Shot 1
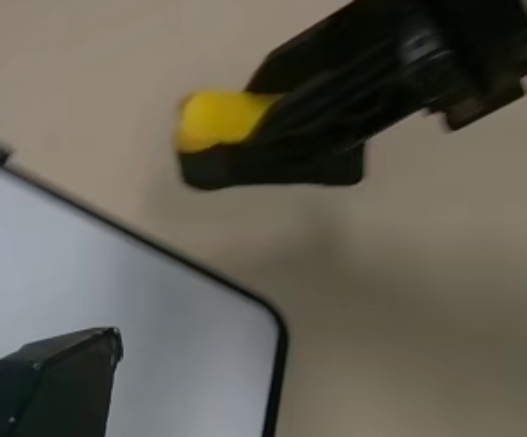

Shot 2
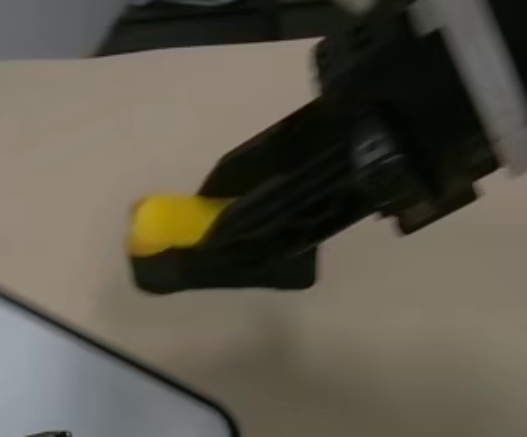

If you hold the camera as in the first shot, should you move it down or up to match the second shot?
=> up
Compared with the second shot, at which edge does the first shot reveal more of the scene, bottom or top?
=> bottom
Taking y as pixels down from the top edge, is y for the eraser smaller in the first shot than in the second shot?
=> yes
